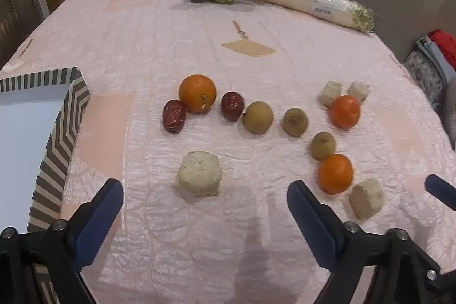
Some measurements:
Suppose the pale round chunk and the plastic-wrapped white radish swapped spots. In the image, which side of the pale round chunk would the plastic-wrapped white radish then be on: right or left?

left

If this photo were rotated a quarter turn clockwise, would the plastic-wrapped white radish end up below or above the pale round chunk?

below

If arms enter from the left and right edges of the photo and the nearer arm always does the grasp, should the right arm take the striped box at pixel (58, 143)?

no

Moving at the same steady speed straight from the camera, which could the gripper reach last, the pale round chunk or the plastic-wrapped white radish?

the plastic-wrapped white radish

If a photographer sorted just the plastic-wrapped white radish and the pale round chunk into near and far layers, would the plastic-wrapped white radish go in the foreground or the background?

the background

